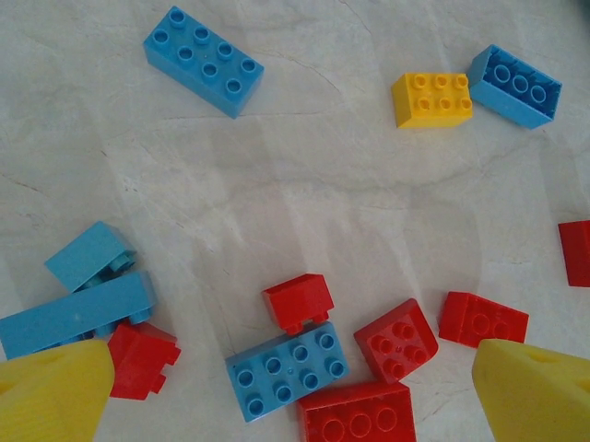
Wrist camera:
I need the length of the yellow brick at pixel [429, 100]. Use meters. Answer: 0.051 metres
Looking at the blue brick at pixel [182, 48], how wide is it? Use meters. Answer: 0.035 metres
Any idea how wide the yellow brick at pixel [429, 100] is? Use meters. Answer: 0.035 metres
